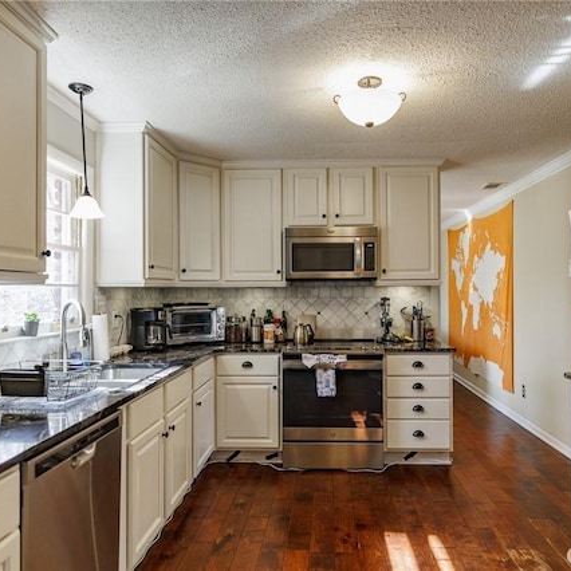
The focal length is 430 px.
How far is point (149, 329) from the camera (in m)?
3.082
